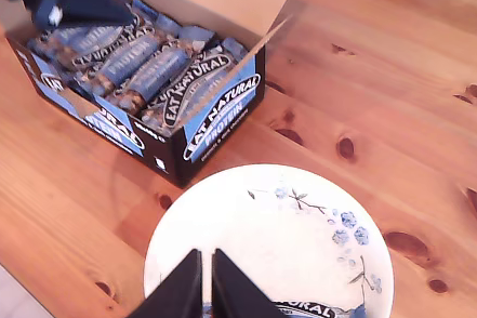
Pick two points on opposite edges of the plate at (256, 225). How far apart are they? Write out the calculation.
Physical size ≈ 19.0 cm
Edges: (165, 213), (392, 288)
Apparent size = √((392 - 165)² + (288 - 213)²) = 239 px
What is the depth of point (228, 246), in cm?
43.4
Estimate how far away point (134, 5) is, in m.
0.558
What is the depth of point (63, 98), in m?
0.521
